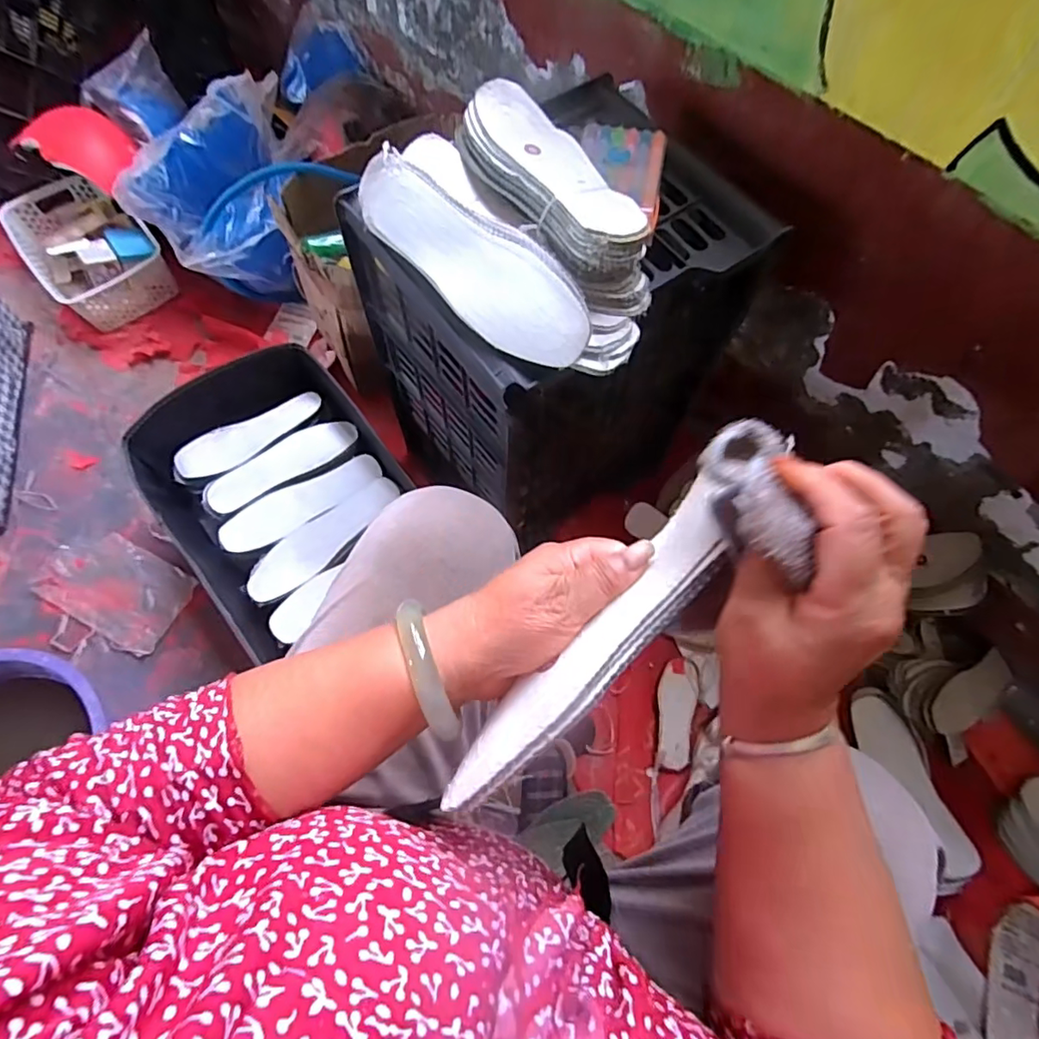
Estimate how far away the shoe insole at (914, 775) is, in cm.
72.7
